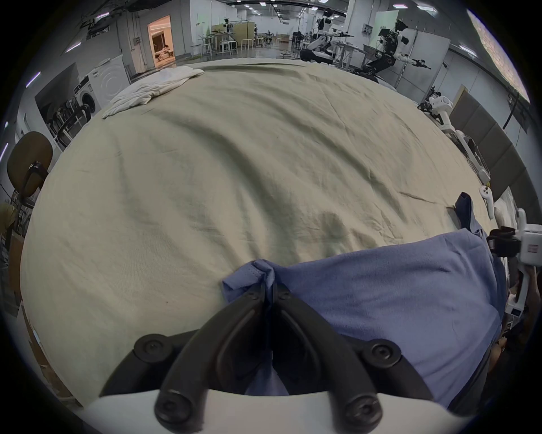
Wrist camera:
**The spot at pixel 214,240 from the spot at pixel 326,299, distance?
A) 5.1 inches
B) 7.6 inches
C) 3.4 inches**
C

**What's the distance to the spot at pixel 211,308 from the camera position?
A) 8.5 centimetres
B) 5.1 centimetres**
A

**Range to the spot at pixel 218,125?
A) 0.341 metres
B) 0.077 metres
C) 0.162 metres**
C

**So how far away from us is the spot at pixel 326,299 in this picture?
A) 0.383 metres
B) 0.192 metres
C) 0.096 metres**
C

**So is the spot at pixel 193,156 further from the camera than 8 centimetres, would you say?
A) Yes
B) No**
A

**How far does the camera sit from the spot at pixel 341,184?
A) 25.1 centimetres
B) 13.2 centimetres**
B

